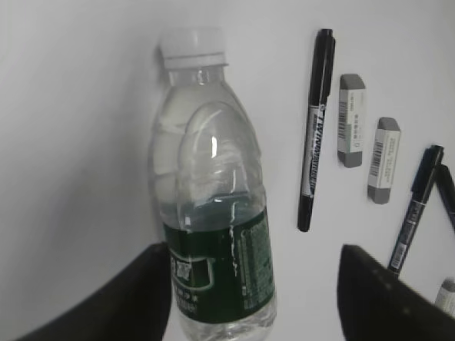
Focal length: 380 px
[request] Going sideways from the right border of the picture to the eraser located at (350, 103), would the path cross the bottle located at (207, 177)'s horizontal position?
[reply] no
[request] If this photo were mirrored left-to-right, would the bottle located at (207, 177) then appear to the left of the eraser?
[reply] no
